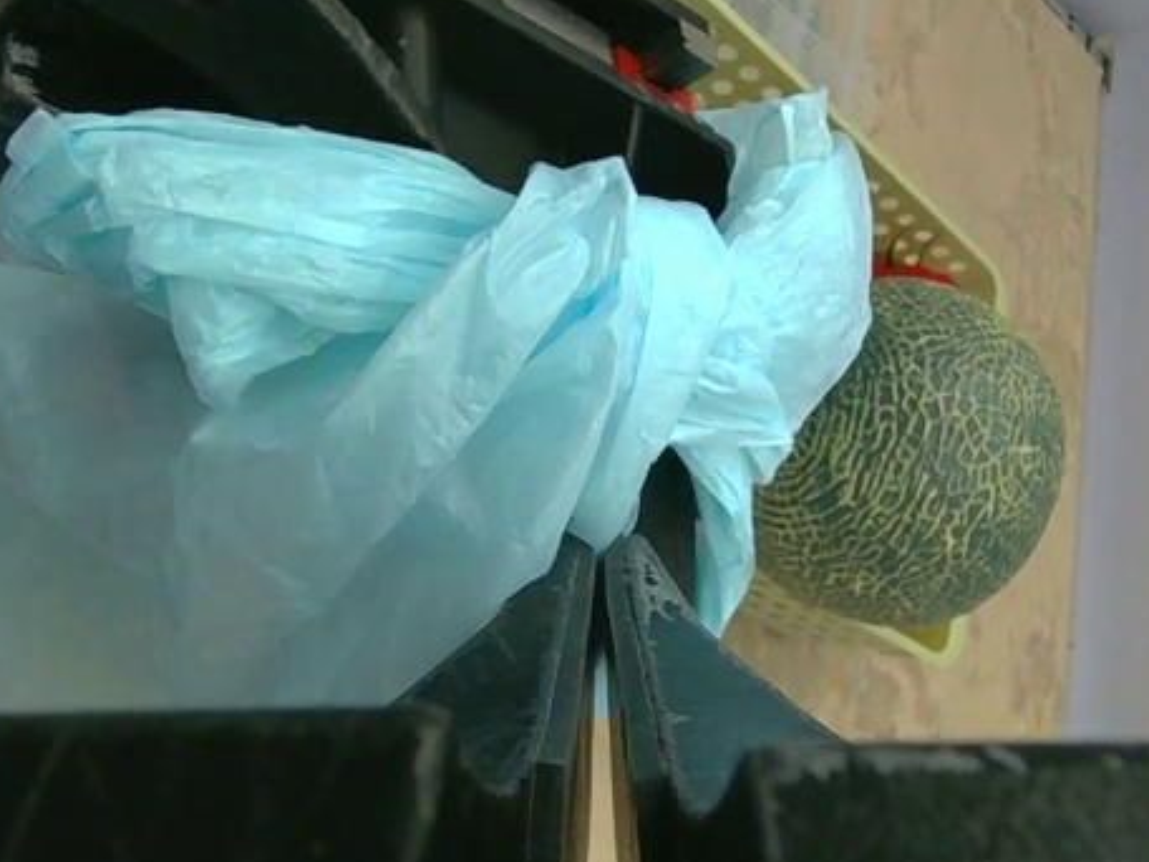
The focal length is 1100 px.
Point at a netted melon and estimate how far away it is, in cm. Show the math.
Position in the image: (905, 505)
Endpoints: (845, 612), (1005, 323)
Size in the image = √((1005 - 845)² + (612 - 323)²) = 330 px
Actual size ≈ 10.6 cm
Depth = focal length · actual size / size in the image = 1100 · 10.6 / 330 = 35.3 cm
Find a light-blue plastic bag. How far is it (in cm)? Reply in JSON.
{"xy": [459, 341], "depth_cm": 11.5}
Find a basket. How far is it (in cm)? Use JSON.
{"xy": [905, 240], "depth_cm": 54.2}
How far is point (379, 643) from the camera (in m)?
0.122
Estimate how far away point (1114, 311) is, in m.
0.826
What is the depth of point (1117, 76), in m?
0.925
